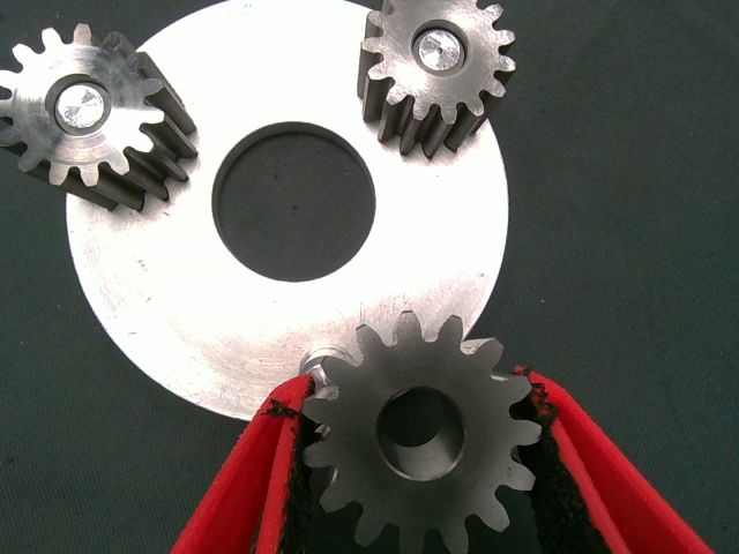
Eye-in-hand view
Question: Along the optical axis, what's the offset from point (x=381, y=17) to point (x=544, y=332), in centimeters? Just the number.
Answer: 3.3

Question: Guess how far point (x=142, y=162) is from the lens. I need it in centimeters. Just the number.
Answer: 11.6

Question: Based on this photo, what's the distance between the round silver plate at (x=151, y=313) and point (x=559, y=186), in centimeters? Just the number.
Answer: 13.7

